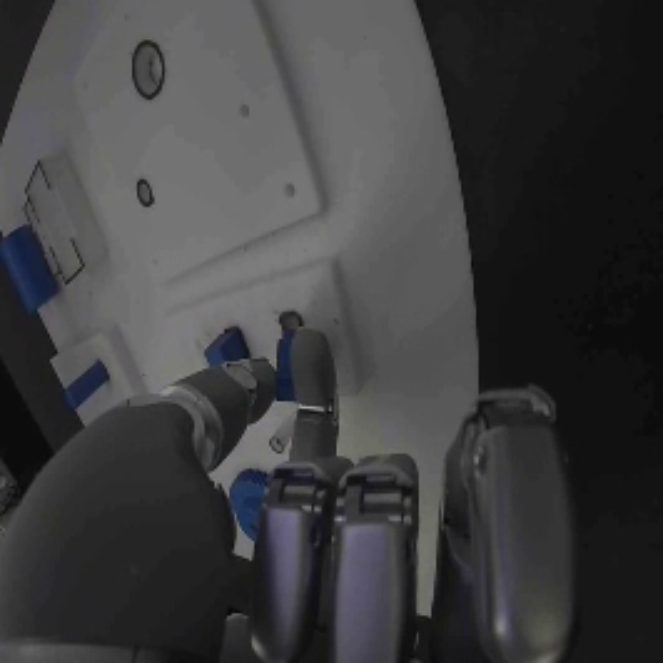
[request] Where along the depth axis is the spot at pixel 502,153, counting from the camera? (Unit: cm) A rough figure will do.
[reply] 11
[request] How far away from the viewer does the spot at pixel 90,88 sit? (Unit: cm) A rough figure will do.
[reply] 14
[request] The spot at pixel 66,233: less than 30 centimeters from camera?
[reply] Yes
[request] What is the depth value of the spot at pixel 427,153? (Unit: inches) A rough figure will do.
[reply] 5
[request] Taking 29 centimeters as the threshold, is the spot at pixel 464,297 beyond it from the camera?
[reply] No
